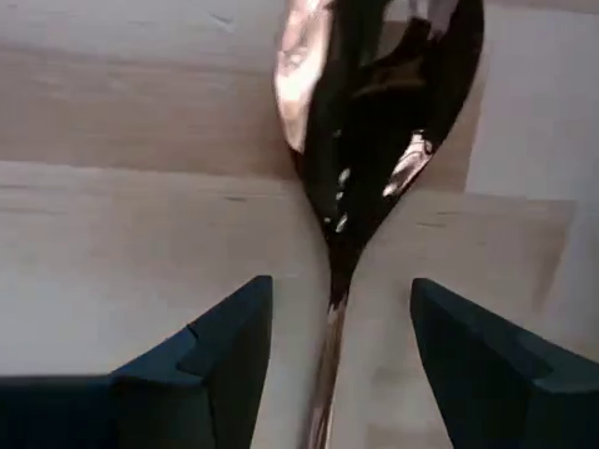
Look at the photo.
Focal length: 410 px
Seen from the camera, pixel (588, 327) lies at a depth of 0.123 m.
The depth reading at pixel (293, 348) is 0.122 m.
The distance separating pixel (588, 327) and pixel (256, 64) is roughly 0.125 m.
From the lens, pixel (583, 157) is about 0.105 m away.
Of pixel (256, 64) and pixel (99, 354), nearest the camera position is pixel (256, 64).
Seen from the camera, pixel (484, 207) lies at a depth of 0.109 m.
